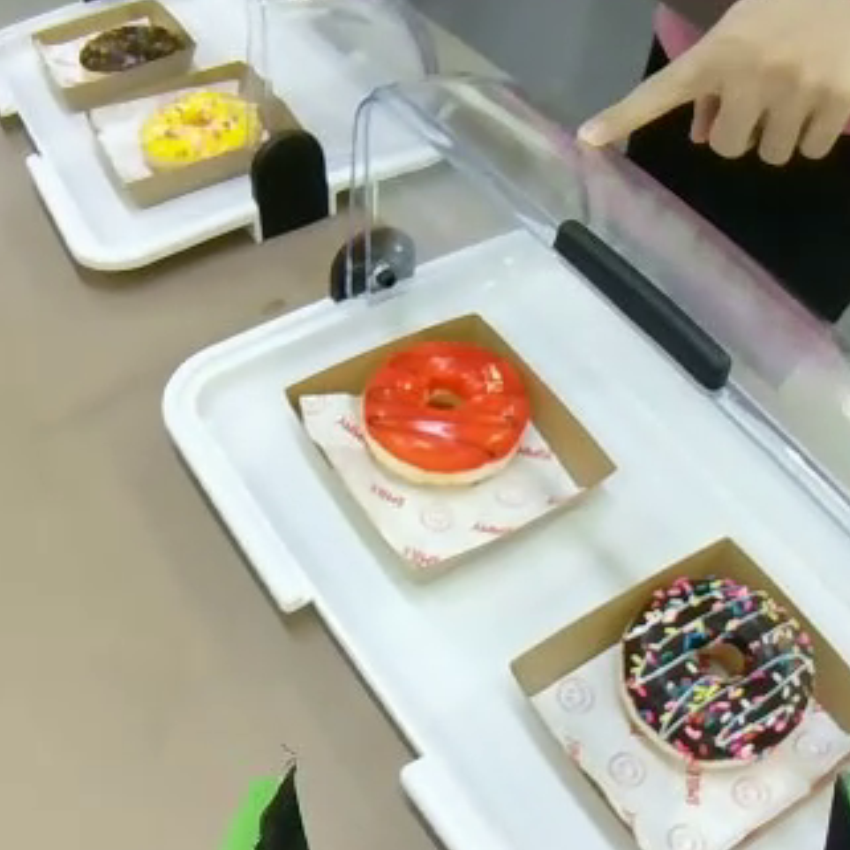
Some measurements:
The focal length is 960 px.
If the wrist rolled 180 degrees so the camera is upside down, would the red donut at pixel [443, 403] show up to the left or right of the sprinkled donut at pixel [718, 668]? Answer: right
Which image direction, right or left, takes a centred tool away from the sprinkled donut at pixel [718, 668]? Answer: left
